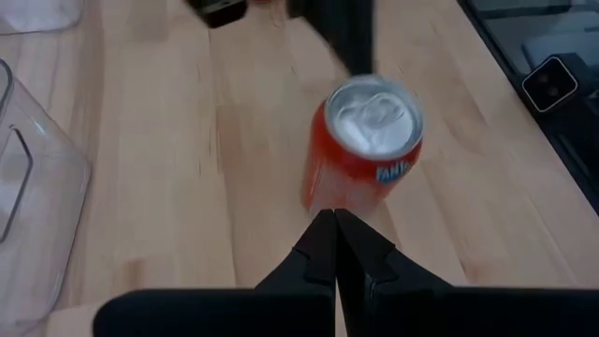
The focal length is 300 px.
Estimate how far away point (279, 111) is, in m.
0.311
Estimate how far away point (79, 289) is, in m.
0.227
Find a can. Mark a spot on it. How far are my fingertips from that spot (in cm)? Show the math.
Where the fingertips would meet: pixel (329, 224), depth ≈ 11.0 cm
Can: pixel (367, 129), depth ≈ 16.5 cm
Ahead = object depth - fingertip depth = 16.5 - 11.0 = 5.5 cm
Right of the fingertips ≈ 2.6 cm
Down from the fingertips ≈ -4.2 cm
Distance = sqrt(ahead^2 + right^2 + down^2) = sqrt(5.5^2 + 2.6^2 + (-4.2)^2) = 7.4 cm
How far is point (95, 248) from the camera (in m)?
0.241
